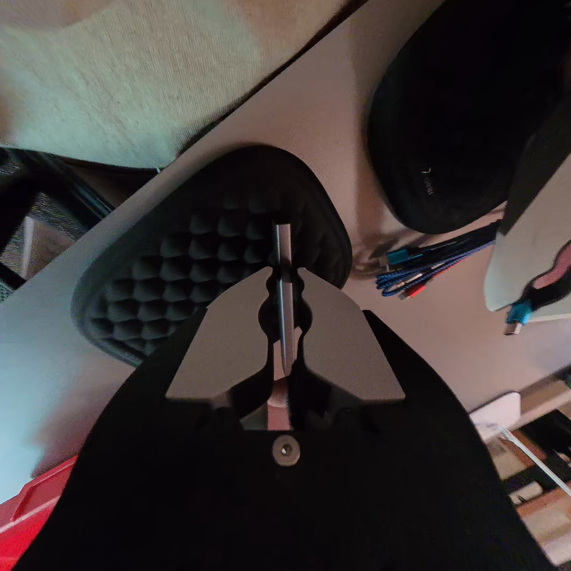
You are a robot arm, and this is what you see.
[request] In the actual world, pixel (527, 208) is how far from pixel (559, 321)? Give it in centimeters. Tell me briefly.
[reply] Just about 33.8cm.
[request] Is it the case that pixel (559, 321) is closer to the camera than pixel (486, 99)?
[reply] No
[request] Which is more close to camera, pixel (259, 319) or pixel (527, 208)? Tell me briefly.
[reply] Going with pixel (259, 319).
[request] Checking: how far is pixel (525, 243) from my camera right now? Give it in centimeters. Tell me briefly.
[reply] It's about 11.7cm away.
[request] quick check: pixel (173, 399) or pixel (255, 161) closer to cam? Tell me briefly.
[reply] The closer one is pixel (173, 399).
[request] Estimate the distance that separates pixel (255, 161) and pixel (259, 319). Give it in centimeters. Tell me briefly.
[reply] The distance is about 8.8cm.
